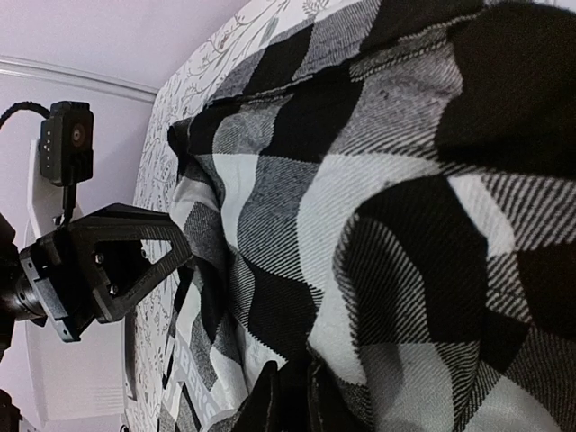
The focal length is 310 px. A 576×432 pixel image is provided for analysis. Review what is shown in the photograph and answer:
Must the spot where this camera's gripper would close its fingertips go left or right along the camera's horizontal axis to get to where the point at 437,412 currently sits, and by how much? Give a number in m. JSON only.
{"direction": "right", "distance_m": 0.035}

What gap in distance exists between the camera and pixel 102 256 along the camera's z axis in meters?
0.159

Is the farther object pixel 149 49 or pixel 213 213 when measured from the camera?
pixel 149 49

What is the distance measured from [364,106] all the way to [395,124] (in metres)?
0.014

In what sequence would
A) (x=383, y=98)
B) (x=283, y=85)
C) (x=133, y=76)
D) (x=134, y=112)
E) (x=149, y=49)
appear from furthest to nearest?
(x=134, y=112) > (x=133, y=76) > (x=149, y=49) > (x=283, y=85) > (x=383, y=98)

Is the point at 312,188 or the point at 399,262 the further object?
the point at 312,188

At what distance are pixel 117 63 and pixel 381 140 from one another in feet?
1.734

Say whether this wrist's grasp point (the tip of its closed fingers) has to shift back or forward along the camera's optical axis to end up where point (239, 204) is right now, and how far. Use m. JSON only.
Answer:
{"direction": "forward", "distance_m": 0.035}

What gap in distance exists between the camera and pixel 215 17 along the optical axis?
0.872 feet

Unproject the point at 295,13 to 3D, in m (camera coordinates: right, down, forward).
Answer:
(0.003, -0.113, 0.147)

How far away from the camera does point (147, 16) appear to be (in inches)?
10.75

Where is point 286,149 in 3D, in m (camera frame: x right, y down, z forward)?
(-0.001, -0.022, 0.104)

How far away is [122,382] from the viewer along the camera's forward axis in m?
0.382

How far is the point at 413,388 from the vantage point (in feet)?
0.206

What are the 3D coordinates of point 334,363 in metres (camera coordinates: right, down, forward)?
(0.012, 0.040, 0.076)

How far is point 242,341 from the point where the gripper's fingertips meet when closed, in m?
0.042

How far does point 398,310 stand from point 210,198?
118 millimetres

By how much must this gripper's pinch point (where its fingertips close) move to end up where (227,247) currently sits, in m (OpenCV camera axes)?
(-0.032, -0.037, 0.052)

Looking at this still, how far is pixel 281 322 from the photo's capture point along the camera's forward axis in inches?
4.24

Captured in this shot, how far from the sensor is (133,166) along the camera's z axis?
22.77 inches

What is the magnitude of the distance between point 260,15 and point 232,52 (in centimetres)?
4.0

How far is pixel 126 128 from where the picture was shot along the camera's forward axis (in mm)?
567

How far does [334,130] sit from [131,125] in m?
0.617

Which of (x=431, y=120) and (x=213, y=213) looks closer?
(x=431, y=120)

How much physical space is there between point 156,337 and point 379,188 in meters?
0.313

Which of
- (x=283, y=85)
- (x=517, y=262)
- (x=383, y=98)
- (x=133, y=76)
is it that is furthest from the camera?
(x=133, y=76)

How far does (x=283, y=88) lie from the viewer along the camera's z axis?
0.114m
